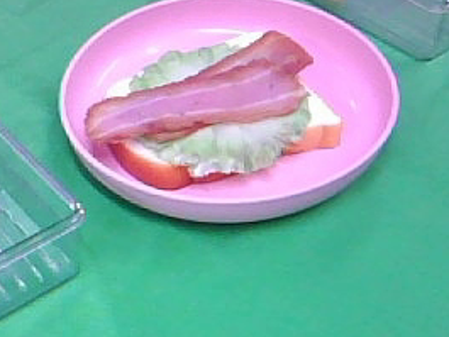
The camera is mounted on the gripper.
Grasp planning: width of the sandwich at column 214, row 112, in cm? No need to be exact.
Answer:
Approx. 14cm.
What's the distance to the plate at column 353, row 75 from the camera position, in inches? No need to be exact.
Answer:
Approx. 22in.
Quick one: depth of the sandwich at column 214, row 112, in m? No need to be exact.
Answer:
Approx. 0.51m.
